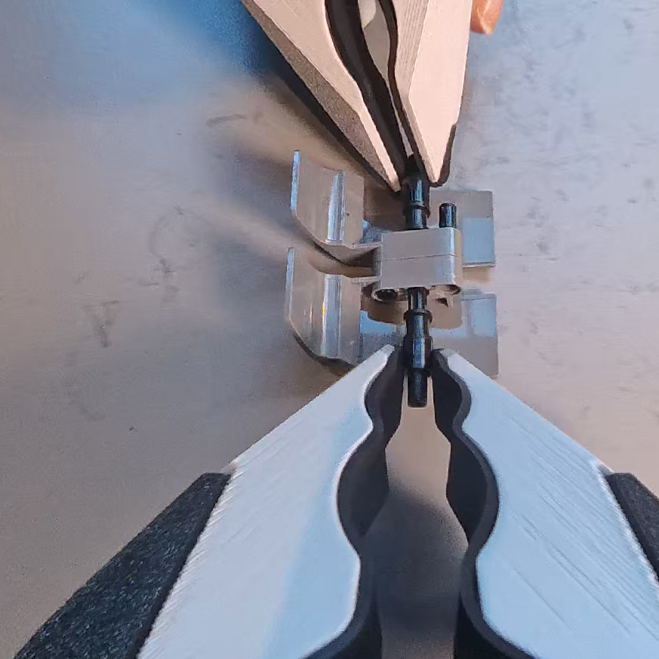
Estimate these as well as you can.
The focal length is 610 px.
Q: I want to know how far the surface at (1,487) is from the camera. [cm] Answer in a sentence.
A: The camera is separated from the surface at (1,487) by 15.0 cm.
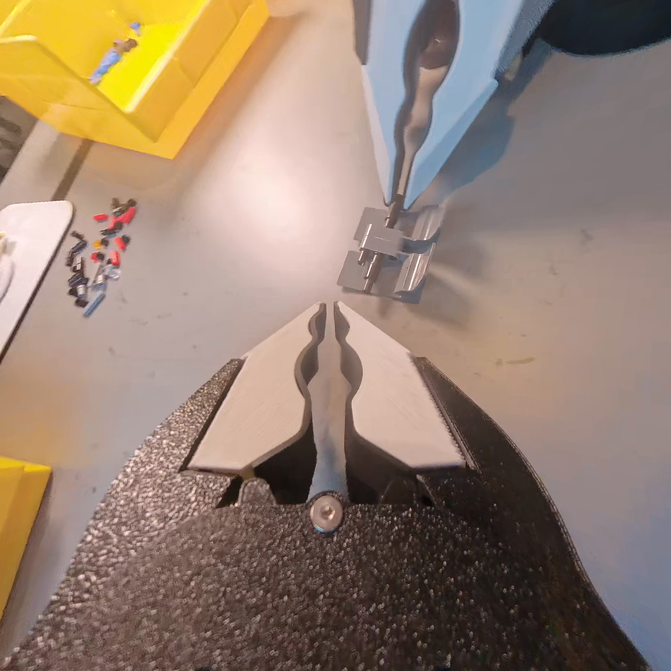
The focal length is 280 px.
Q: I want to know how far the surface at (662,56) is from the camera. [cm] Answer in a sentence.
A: The camera is separated from the surface at (662,56) by 15.0 cm.
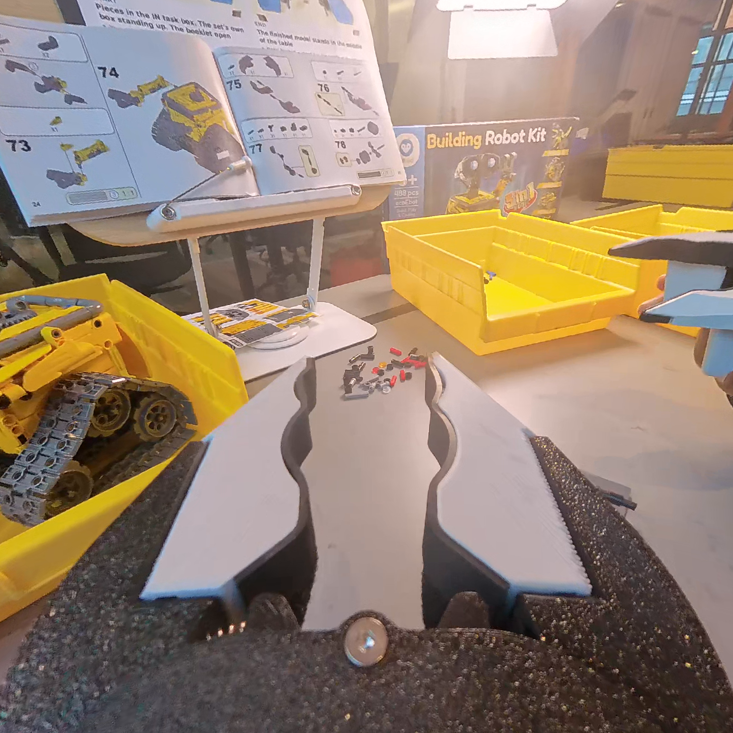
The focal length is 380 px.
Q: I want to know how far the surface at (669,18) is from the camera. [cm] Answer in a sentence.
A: The camera is separated from the surface at (669,18) by 295.0 cm.
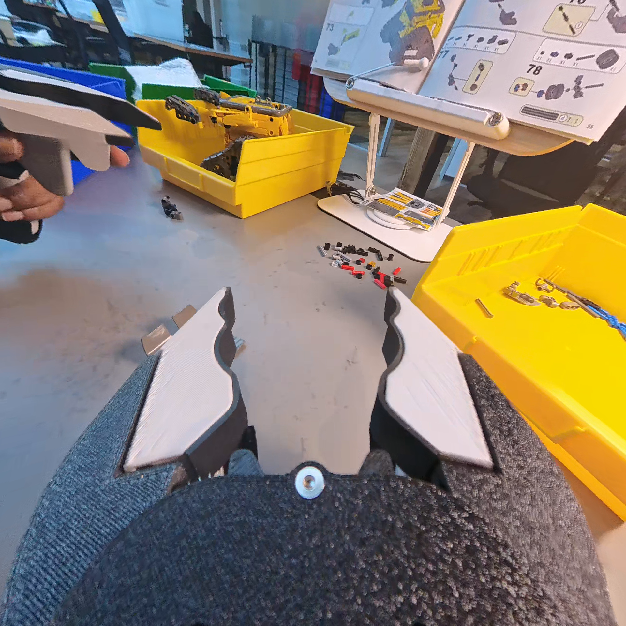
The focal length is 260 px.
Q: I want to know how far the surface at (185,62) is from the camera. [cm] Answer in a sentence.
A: The camera is separated from the surface at (185,62) by 61.3 cm.
